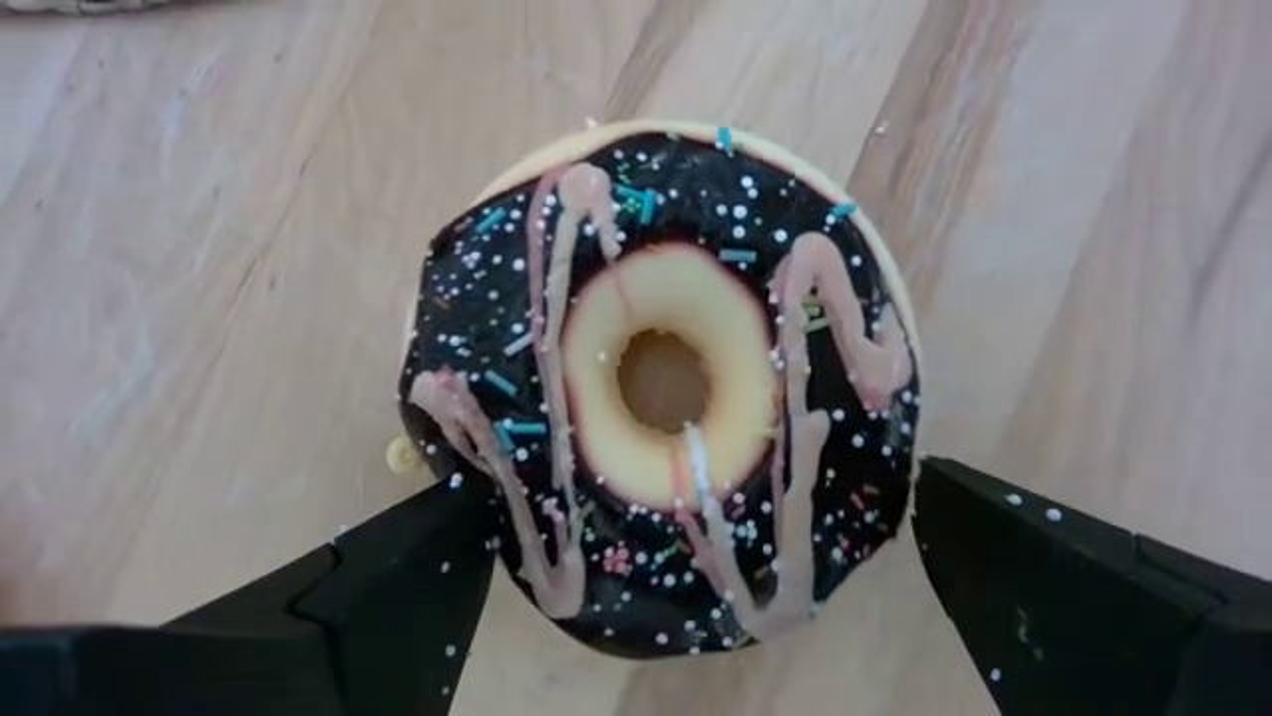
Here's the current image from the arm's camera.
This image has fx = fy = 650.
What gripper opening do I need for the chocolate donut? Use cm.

roughly 6.8 centimetres

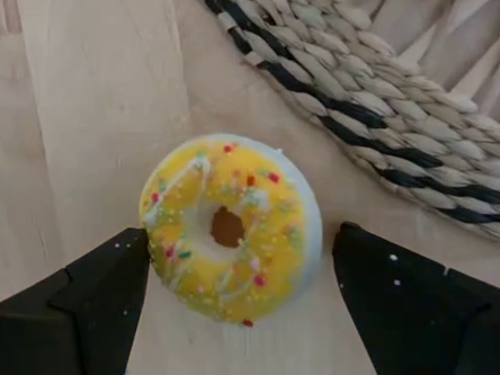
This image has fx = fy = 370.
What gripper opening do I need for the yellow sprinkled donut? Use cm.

roughly 4.6 centimetres

